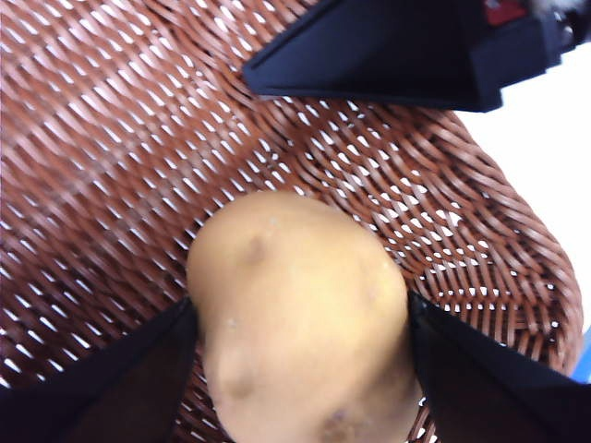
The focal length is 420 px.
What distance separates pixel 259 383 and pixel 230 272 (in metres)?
0.030

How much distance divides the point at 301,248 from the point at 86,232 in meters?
0.107

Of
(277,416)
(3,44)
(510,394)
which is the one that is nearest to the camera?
(510,394)

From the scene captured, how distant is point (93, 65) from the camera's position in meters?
0.172

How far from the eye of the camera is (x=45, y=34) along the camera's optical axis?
0.548 ft

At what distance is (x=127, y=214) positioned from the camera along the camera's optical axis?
179 millimetres

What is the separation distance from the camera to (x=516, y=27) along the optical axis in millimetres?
110

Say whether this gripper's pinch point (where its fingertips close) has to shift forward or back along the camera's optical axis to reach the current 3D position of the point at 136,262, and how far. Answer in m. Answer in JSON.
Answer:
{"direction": "forward", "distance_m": 0.047}

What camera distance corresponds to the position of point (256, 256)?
114 millimetres

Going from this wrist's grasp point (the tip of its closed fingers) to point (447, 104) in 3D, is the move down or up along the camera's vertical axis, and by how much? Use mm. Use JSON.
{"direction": "up", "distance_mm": 66}

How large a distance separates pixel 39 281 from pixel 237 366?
112 millimetres

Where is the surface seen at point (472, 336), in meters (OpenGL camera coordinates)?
(0.040, -0.027, -0.099)

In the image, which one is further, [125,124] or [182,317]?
[125,124]

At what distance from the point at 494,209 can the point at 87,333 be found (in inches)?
7.16

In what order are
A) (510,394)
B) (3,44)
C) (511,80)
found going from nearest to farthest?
(510,394)
(511,80)
(3,44)

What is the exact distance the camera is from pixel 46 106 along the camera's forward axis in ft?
0.552

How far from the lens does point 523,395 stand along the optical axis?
7.6 cm

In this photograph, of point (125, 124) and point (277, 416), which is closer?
point (277, 416)

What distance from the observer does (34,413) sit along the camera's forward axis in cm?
6.2

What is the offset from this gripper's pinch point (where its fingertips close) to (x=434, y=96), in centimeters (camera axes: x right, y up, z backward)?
(4.4, 6.8, -0.6)

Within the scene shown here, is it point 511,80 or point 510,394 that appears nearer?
point 510,394

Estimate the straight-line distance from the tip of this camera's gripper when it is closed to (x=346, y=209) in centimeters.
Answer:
8.2

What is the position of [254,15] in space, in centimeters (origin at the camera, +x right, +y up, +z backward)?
(-2.0, 8.8, -18.0)

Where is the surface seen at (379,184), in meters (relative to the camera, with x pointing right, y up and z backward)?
(0.036, 0.018, -0.197)

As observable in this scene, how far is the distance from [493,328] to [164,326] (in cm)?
15.1

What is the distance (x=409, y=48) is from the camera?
13.2cm

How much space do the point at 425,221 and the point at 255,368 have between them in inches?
4.96
